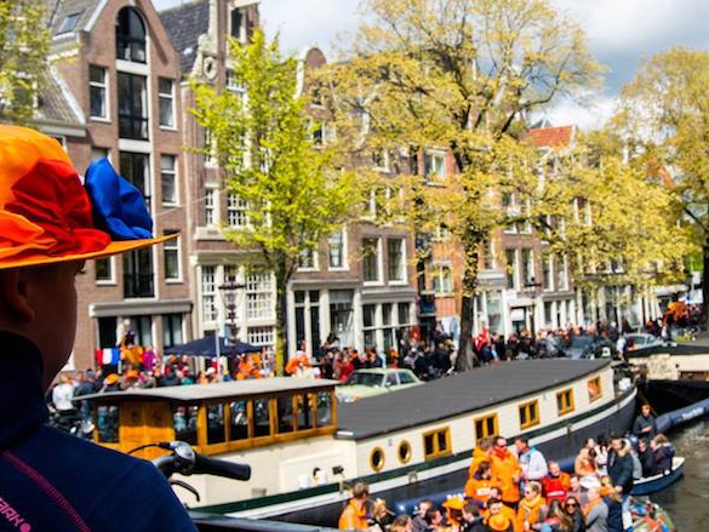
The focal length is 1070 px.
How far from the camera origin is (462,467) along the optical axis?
21542 mm

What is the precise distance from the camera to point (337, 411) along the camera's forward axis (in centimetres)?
2096

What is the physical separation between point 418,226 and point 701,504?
13.1 metres

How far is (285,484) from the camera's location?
19057 millimetres

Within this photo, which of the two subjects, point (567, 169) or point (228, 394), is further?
point (567, 169)

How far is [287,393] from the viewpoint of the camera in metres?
19.2

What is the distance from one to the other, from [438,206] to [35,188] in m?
29.9

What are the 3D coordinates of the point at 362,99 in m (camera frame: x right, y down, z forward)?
(0.27, -5.19, 33.37)

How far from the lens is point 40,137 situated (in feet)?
5.49

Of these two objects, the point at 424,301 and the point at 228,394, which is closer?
the point at 228,394

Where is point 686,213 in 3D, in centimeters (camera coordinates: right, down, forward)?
(1602, -251, 5043)

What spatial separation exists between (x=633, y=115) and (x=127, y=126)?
77.9 ft

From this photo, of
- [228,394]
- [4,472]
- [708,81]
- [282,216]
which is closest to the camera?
[4,472]

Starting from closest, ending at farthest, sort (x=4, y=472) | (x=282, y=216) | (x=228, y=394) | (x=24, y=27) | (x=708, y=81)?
(x=4, y=472) < (x=228, y=394) < (x=24, y=27) < (x=282, y=216) < (x=708, y=81)

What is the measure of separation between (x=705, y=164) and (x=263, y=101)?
25.1 m

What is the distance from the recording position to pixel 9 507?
4.43ft

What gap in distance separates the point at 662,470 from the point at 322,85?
17.9 metres

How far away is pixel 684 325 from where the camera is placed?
5968 cm

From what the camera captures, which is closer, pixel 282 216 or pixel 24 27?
pixel 24 27

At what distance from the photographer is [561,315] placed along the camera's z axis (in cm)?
6192

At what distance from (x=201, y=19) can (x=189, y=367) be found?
15.8 metres

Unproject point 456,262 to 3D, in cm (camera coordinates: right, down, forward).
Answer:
(424, -15, 4437)

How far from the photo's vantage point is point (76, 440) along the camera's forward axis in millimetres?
1457
